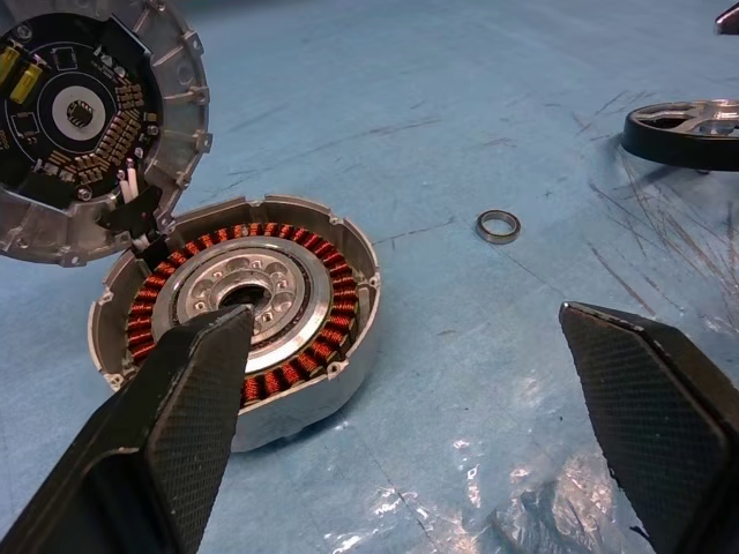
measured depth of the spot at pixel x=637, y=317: 8 centimetres.
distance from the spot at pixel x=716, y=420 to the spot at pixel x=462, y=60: 34 centimetres.
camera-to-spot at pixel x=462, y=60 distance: 35 centimetres.
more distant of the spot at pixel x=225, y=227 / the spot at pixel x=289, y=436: The spot at pixel x=225, y=227.
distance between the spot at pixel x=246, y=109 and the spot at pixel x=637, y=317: 29 centimetres.
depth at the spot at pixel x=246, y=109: 31 centimetres.
